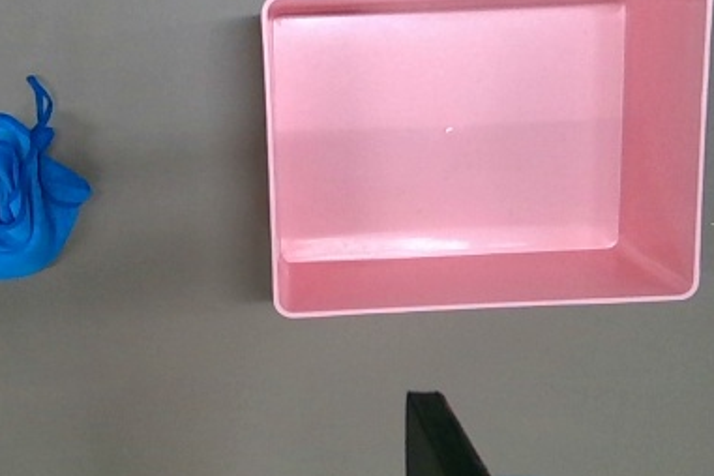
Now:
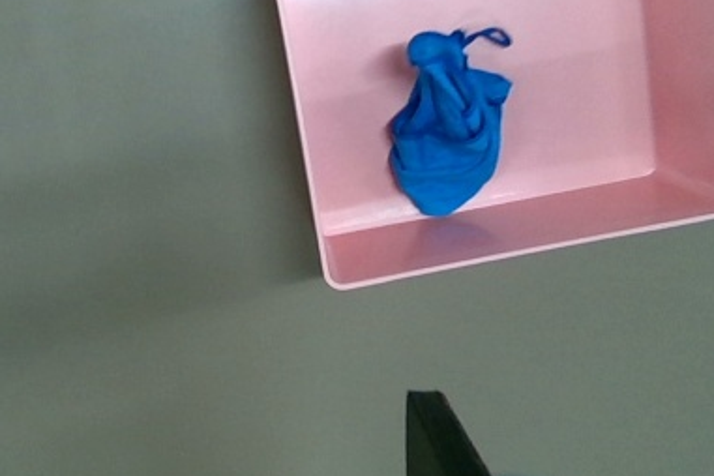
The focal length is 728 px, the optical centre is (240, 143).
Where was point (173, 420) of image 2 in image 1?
[117, 418]
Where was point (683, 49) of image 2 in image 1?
[655, 133]
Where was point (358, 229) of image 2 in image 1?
[315, 260]
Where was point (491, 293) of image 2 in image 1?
[440, 340]
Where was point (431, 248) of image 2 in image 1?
[384, 289]
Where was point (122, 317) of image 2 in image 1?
[82, 312]
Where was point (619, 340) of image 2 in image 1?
[559, 404]
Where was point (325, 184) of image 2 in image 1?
[289, 213]
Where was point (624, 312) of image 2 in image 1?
[568, 378]
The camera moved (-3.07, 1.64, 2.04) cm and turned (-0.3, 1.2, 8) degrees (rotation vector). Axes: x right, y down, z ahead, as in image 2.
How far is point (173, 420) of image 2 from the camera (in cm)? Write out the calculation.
In image 1: (117, 418)
Lens distortion: small
With the camera's turn undone = (117, 418) rotated by (0.3, -1.2, -8) degrees = (141, 430)
Shift in x = 141 - 173 = -32 px
Pixels from centre = 141 - 240 = -99 px
Depth = (focal length · move right - pixels from centre · move ahead) / shift = (728 · (-3.07) - (-99) · 2.04) / (-32) = (-2234.96 - (-201.96)) / (-32) = -2033 / (-32) = 63.5 cm
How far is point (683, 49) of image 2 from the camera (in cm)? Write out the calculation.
In image 1: (655, 133)
Lens distortion: small
With the camera's turn undone = (655, 133) rotated by (0.3, -1.2, -8) degrees = (630, 73)
Shift in x = 630 - 683 = -53 px
Pixels from centre = 630 - 240 = 390 px
Depth = (focal length · move right - pixels from centre · move ahead) / shift = (728 · (-3.07) - 390 · 2.04) / (-53) = (-2234.96 - 795.6) / (-53) = -3030.56 / (-53) = 57.2 cm
